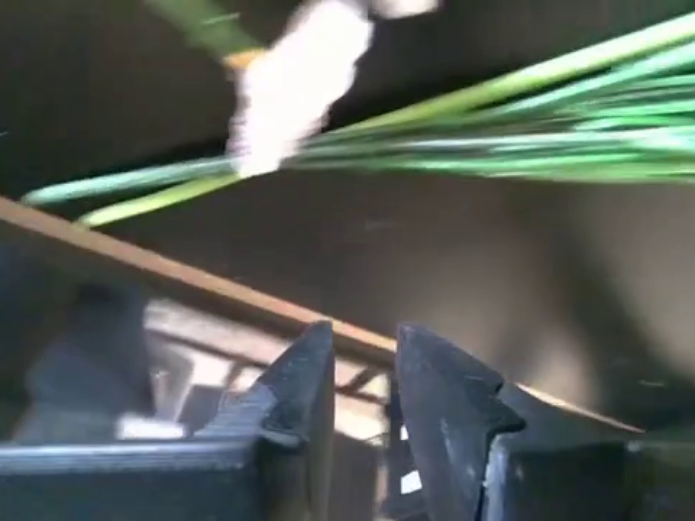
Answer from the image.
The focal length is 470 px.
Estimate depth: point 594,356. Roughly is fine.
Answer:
From the lens, point 594,356 is about 20 centimetres away.
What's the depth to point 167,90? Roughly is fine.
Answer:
The distance from the camera to point 167,90 comes out to 12 centimetres.
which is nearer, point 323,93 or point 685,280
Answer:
Of point 323,93 and point 685,280, the one in front from the camera's view is point 323,93.
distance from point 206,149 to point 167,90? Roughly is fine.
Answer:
A straight line from point 206,149 to point 167,90 would be 2 centimetres long.
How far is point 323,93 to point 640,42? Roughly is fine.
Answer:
Point 640,42 lies at a distance from point 323,93 of about 7 centimetres.
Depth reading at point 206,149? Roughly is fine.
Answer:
In camera coordinates, point 206,149 has a depth of 13 centimetres.
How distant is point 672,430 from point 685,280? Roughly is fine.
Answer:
In the real scene, point 685,280 and point 672,430 are separated by 11 centimetres, point to point.
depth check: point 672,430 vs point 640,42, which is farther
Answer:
Comparing how far point 672,430 and point 640,42 are from the camera, the farther is point 672,430.
